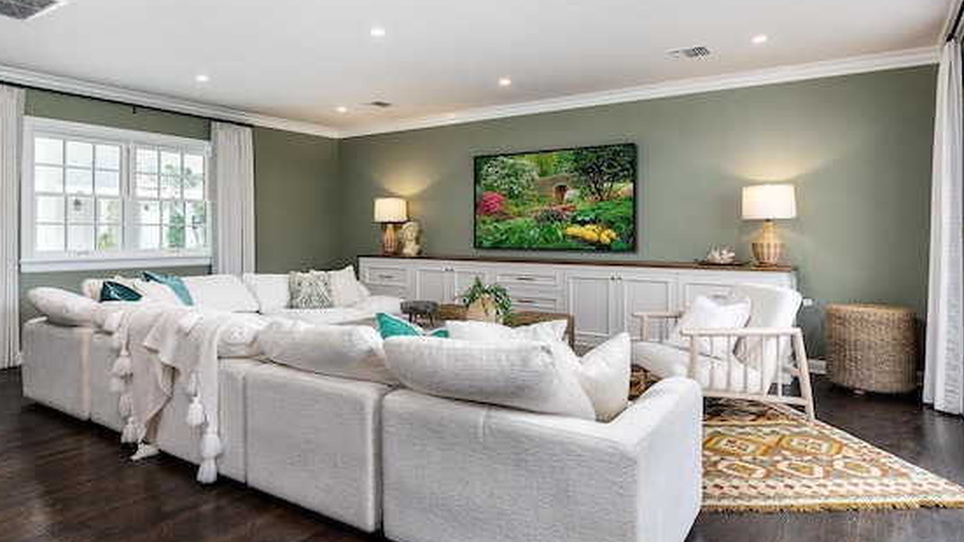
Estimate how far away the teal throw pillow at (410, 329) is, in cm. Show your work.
Edges: (376, 320), (449, 337)
True size ≈ 29.0 cm
Size in the image = sqrt((449 - 376)^2 + (337 - 320)^2) = 75 px
Focal length ≈ 690 px
Depth = focal length * true size / size in the image = 690 * 29.0 / 75 = 266.8 cm
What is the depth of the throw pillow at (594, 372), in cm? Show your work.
Edges: (597, 345), (620, 413)
True size ≈ 23.7 cm
Size in the image = sqrt((620 - 597)^2 + (413 - 345)^2) = 72 px
Depth = focal length * true size / size in the image = 690 * 23.7 / 72 = 227.1 cm
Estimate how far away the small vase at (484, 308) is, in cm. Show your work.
Edges: (466, 312), (499, 312)
True size ≈ 24.0 cm
Size in the image = 499 - 466 = 33 px
Depth = focal length * true size / size in the image = 690 * 24.0 / 33 = 501.8 cm
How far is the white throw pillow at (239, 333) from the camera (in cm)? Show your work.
Edges: (218, 351), (263, 352)
True size ≈ 19.9 cm
Size in the image = sqrt((263 - 218)^2 + (352 - 351)^2) = 45 px
Depth = focal length * true size / size in the image = 690 * 19.9 / 45 = 305.1 cm
